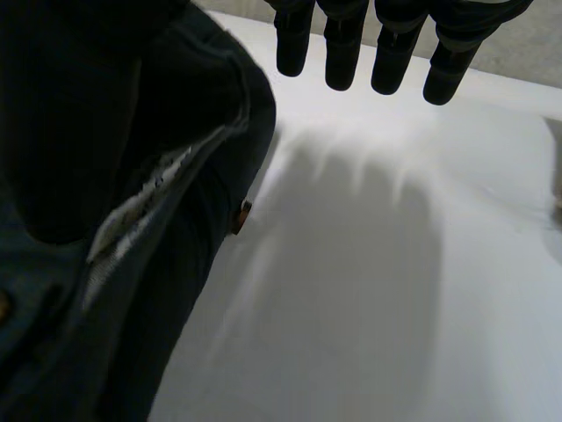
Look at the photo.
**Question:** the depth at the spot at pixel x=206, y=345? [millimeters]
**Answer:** 112

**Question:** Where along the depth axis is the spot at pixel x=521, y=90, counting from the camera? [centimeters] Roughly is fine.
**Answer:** 43

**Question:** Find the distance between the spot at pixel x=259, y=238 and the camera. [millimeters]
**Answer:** 154

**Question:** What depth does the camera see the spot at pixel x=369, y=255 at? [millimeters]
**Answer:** 153

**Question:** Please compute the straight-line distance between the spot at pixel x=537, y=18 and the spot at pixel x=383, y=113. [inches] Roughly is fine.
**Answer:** 13

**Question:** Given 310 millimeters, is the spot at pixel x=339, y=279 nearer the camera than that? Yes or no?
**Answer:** Yes.

